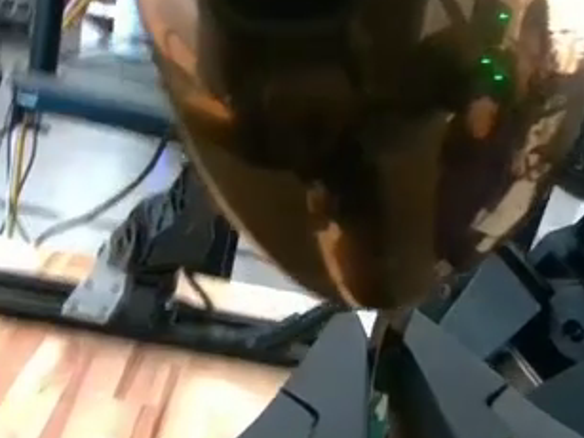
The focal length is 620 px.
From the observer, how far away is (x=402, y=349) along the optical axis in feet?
0.287

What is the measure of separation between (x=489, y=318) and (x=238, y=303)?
619mm

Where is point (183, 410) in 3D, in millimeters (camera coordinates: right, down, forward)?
(-102, 181, 583)

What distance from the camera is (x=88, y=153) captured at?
3.995 metres

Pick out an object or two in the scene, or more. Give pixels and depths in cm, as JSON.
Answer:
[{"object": "metal spoon", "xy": [364, 92], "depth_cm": 6.6}]

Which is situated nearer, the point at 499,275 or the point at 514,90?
the point at 514,90

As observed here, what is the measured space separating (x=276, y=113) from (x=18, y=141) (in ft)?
4.158

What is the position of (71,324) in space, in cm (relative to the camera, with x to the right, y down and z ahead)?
(-23.8, 11.4, 66.9)

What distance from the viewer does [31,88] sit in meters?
1.096

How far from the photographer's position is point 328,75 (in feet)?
0.216

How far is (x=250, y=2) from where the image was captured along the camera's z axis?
6.4 centimetres

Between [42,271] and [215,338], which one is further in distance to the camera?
[42,271]

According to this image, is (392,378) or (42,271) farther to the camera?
(42,271)

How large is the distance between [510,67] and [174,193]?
0.546 metres

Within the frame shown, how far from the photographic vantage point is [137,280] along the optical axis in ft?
2.181

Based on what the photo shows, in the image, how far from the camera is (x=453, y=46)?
64 millimetres

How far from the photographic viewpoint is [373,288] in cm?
7.7

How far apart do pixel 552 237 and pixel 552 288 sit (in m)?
0.017
